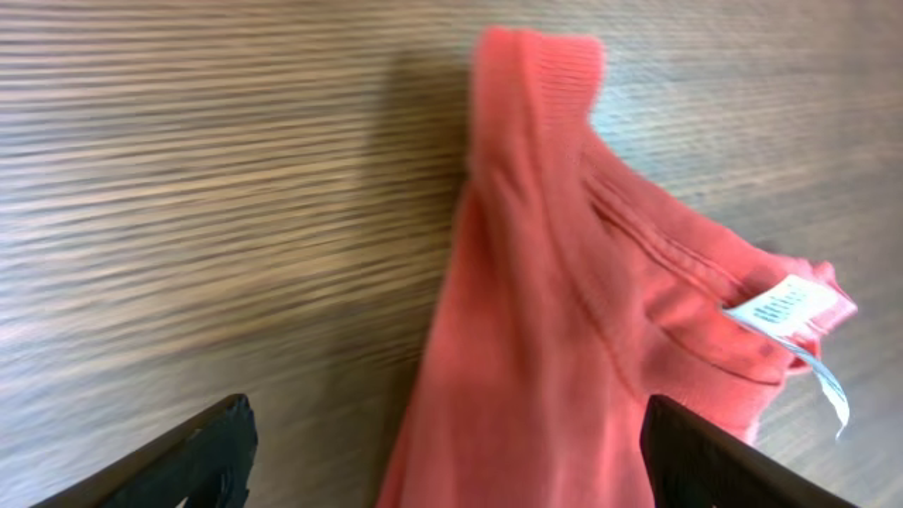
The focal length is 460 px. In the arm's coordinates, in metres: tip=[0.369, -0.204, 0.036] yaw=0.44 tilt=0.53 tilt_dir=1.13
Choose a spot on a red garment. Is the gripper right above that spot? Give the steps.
Red garment: pixel (582, 325)
Spot straight below the gripper: (383, 347)
Gap right in the picture ≈ 0.060 m
Gap up in the picture ≈ 0.006 m
Picture right, in the arm's axes = (cos(yaw), sin(yaw)) = (cos(0.44), sin(0.44)) = (0.905, 0.426)
Picture up, in the arm's axes = (-sin(yaw), cos(yaw)) = (-0.426, 0.905)
Move = gap right × picture right + gap up × picture up = 0.060 × (0.905, 0.426) + 0.006 × (-0.426, 0.905) = (0.052, 0.031) m
Target = tip + move = (0.369, -0.204) + (0.052, 0.031) = (0.421, -0.173) m
Distance to move = √(0.052² + 0.031²) = 0.061 m
Lined up (within 0.02 m)? 0.061 ≥ 0.02, so no
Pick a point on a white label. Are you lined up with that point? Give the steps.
White label: pixel (779, 312)
Spot straight below the gripper: (383, 347)
Gap right in the picture ≈ 0.157 m
Gap up in the picture ≈ 0.001 m
Picture right, in the arm's axes = (cos(yaw), sin(yaw)) = (cos(0.44), sin(0.44)) = (0.905, 0.426)
Picture up, in the arm's axes = (-sin(yaw), cos(yaw)) = (-0.426, 0.905)
Move = gap right × picture right + gap up × picture up = 0.157 × (0.905, 0.426) + 0.001 × (-0.426, 0.905) = (0.142, 0.068) m
Target = tip + move = (0.369, -0.204) + (0.142, 0.068) = (0.511, -0.136) m
Distance to move = √(0.142² + 0.068²) = 0.157 m
Lined up (within 0.02 m)? 0.157 ≥ 0.02, so no
